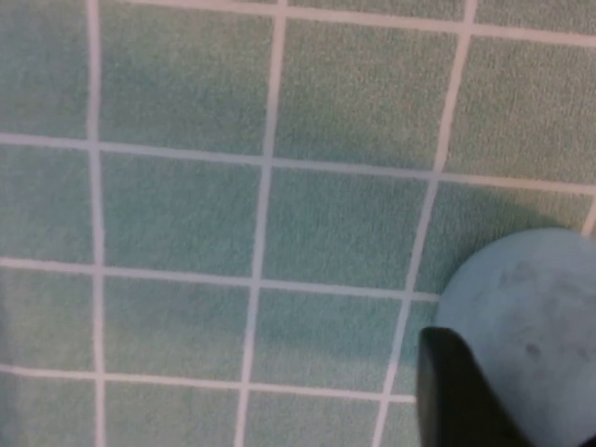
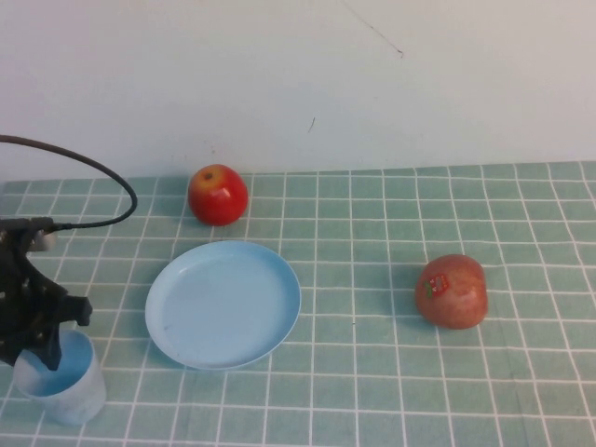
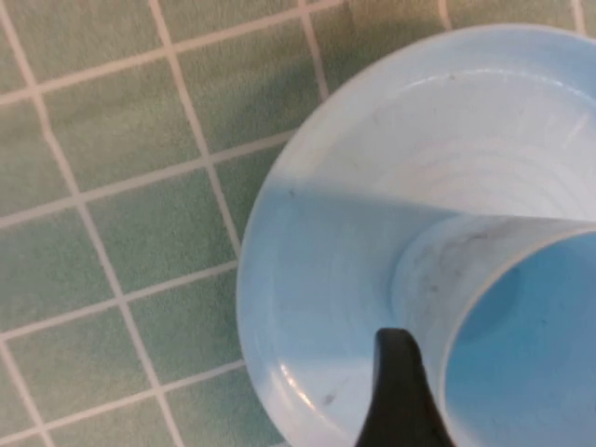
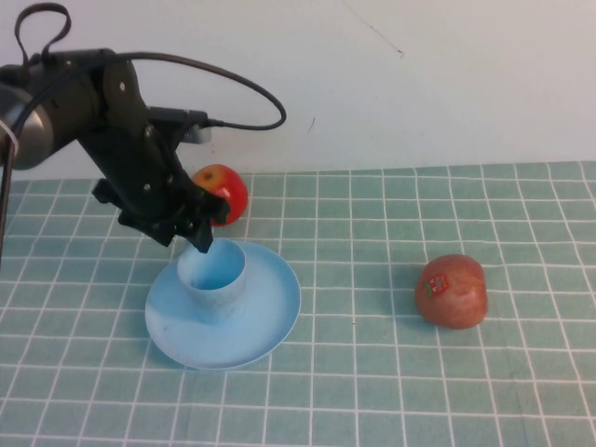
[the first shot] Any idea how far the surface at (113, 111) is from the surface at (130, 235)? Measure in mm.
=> About 46 mm apart.
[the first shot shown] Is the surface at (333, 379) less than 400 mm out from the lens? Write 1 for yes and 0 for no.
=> 1
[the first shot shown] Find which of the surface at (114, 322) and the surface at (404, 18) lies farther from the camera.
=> The surface at (114, 322) is further away.
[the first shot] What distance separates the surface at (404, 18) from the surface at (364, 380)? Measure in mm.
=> approx 142 mm
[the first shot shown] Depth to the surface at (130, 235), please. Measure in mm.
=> Somewhere near 213 mm.
